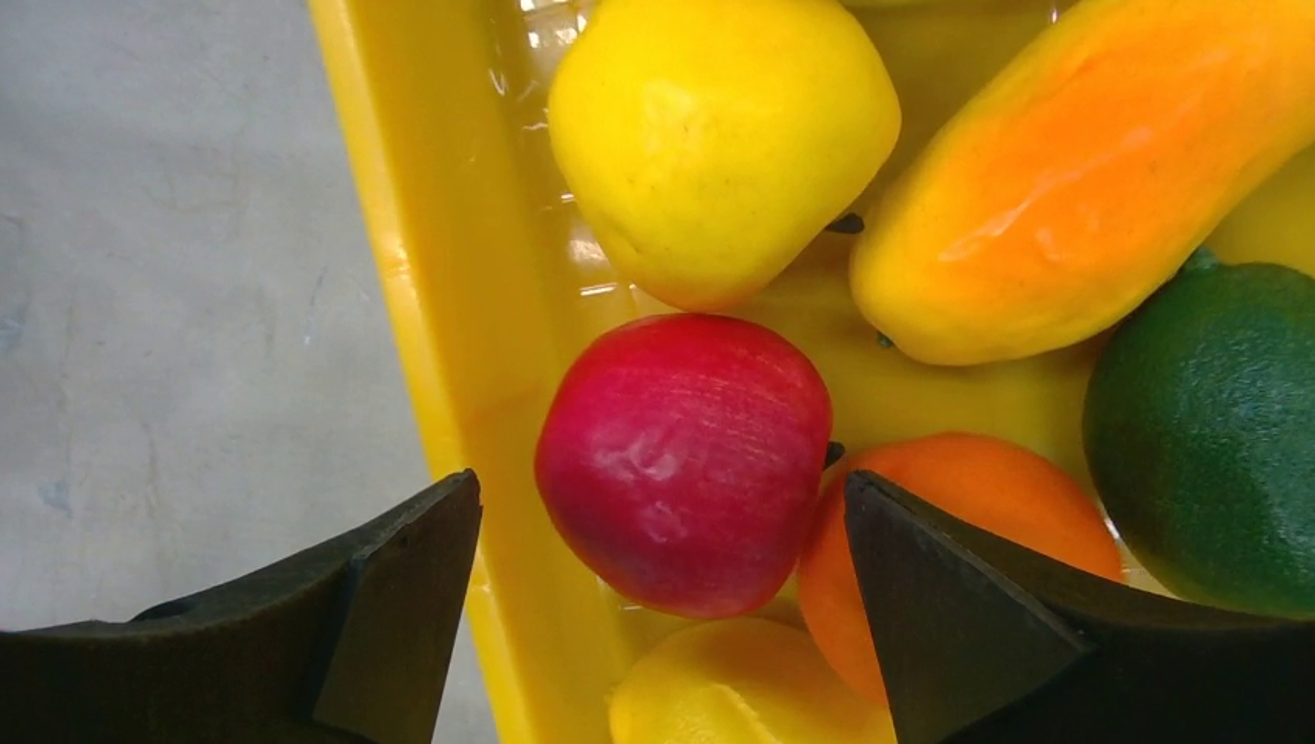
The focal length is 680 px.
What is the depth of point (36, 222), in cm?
25.4
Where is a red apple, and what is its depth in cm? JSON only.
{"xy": [687, 427], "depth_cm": 14.1}
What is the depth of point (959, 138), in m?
0.15
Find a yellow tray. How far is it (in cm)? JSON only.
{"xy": [504, 290], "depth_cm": 19.5}
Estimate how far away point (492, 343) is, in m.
0.18
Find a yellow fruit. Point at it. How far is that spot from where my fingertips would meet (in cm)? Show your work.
Where the fingertips would meet: at (661, 500), depth ≈ 14.8 cm
Yellow fruit: at (723, 107), depth ≈ 12.3 cm
Forward = object depth − fingertip depth = 12.3 − 14.8 = -2.5 cm
Right of the fingertips ≈ 1.2 cm
Down from the fingertips ≈ -7.6 cm
Total distance = √(forward² + right² + down²) = √((-2.5)² + 1.2² + (-7.6)²) = 8.1 cm
